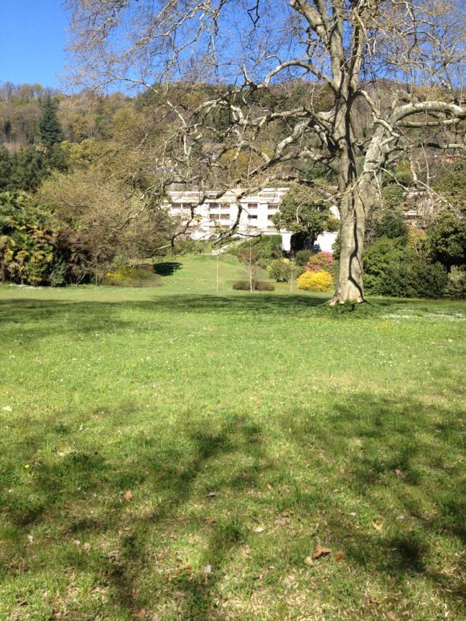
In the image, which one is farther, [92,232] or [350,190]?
[92,232]

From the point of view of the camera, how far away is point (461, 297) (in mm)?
29672

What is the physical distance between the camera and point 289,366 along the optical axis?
8.21m

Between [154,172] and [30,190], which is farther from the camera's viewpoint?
[30,190]

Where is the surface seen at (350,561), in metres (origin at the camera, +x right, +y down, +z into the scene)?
(0.74, 1.58, 3.12)

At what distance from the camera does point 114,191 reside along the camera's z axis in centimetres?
1848

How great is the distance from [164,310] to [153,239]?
19987 millimetres

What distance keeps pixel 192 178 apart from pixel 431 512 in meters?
12.9

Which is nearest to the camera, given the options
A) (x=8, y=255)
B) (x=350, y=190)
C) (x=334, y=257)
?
(x=350, y=190)

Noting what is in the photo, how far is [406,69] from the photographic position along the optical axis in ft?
42.7

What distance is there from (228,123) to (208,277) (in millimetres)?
29001

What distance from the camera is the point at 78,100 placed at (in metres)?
14.7

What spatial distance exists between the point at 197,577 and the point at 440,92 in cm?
1590

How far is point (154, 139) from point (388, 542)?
15752 mm

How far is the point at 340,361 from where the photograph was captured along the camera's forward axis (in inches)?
343

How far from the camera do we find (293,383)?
7.17 m

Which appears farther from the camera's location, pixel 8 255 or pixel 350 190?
pixel 8 255

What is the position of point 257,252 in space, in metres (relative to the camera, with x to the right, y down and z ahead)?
(2.04, -4.92, 41.59)

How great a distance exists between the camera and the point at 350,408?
6027mm

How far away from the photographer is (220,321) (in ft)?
45.9

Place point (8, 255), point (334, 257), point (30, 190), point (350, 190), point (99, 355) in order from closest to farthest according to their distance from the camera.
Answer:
point (99, 355)
point (350, 190)
point (8, 255)
point (334, 257)
point (30, 190)

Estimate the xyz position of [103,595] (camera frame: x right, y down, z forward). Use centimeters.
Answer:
(-73, 162, 279)

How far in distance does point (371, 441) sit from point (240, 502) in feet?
5.95
